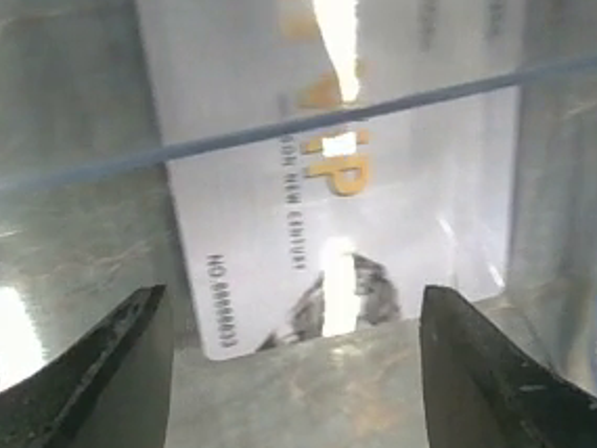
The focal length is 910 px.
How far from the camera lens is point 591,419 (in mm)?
92

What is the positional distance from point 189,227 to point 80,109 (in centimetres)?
3.2

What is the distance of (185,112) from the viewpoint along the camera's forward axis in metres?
0.164

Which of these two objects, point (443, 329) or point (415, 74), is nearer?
point (443, 329)

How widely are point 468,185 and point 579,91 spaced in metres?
0.029

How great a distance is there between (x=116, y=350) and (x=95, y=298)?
0.245ft

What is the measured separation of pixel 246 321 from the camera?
0.198 metres

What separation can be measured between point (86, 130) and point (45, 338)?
51 millimetres

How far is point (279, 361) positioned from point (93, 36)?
91 millimetres

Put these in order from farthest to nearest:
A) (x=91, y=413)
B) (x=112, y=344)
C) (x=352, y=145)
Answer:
(x=352, y=145)
(x=112, y=344)
(x=91, y=413)

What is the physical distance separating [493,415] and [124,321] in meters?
0.056

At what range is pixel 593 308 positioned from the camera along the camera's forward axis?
0.216 m

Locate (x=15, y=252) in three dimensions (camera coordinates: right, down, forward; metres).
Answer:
(-0.054, 0.005, 0.176)

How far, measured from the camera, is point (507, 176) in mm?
191

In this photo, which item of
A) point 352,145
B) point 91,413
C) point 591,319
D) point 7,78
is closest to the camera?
point 91,413

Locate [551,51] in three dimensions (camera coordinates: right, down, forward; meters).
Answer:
(0.049, -0.033, 0.172)

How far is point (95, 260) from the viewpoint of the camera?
0.593ft

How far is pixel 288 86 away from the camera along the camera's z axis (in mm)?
165

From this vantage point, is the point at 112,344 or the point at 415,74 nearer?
the point at 112,344

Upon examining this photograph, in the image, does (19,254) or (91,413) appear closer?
(91,413)

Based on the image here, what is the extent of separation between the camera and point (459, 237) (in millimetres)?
198

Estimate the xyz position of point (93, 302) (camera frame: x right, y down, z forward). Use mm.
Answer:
(-42, 16, 187)

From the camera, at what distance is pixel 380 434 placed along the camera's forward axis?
0.770ft
